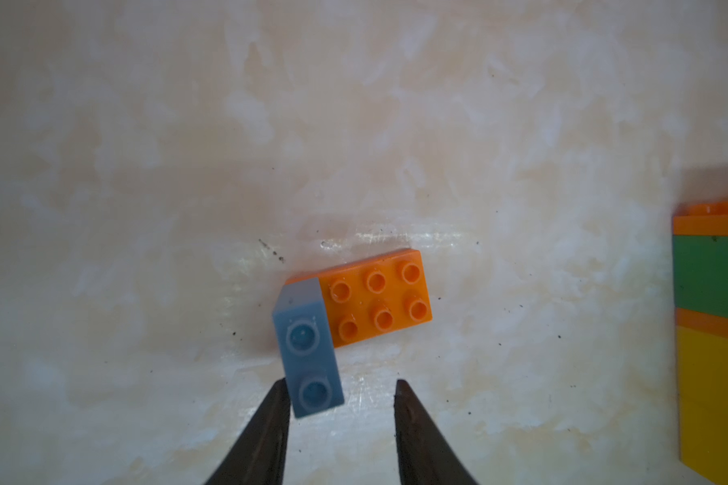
Prompt: How far does the flat orange lego plate @ column 379, row 299 sit from the gripper fingertips (centimetres)?
Response: 4.1cm.

Prompt: How far does the light blue lego brick @ column 307, row 348 sit from the gripper fingertips (centimetres)?
Response: 2.9cm.

